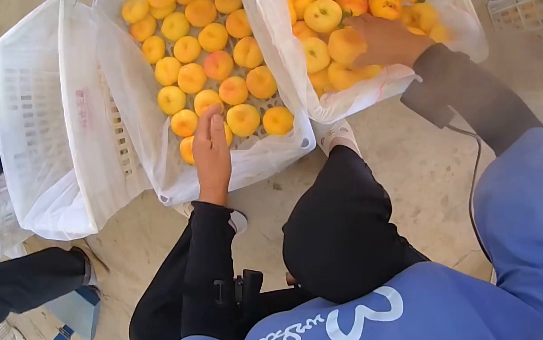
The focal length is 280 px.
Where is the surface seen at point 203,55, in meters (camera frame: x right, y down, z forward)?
(-0.169, -0.272, 0.614)

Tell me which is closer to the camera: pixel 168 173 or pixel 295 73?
pixel 295 73

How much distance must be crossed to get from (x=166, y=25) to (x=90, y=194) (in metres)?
0.430

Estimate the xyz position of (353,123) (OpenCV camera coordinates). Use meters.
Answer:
(0.210, -0.117, 0.677)

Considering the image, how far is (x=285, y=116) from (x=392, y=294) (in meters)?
0.451

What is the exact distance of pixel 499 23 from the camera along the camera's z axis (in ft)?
1.714

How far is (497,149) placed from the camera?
0.255 meters

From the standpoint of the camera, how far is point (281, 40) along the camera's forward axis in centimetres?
35.9

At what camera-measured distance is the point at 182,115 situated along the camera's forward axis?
0.623 meters

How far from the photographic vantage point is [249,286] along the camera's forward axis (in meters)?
0.388

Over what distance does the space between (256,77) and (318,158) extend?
25.6cm

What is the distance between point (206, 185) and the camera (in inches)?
15.25

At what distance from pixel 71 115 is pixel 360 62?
1.764 ft

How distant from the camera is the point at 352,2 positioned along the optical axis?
0.478 metres

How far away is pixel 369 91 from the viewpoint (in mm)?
362

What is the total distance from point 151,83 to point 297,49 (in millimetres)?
451

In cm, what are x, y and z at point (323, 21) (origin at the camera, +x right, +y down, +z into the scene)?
(9.5, -27.5, 45.4)

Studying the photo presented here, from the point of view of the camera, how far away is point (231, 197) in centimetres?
77.1

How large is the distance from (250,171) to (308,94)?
0.222 meters
